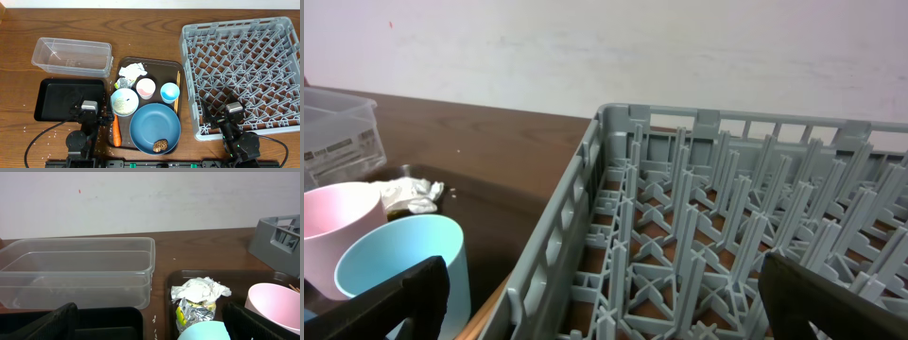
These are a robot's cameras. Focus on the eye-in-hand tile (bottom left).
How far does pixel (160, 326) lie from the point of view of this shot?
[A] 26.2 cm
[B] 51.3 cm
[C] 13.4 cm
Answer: [A]
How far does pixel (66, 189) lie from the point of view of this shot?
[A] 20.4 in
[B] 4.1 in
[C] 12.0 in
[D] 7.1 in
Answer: [A]
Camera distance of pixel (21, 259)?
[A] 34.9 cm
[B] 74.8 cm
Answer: [A]
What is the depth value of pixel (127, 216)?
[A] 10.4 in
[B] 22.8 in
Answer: [B]
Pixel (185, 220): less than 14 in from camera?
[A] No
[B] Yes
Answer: [A]
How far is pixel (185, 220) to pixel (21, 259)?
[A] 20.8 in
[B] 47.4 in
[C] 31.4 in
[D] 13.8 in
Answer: [A]
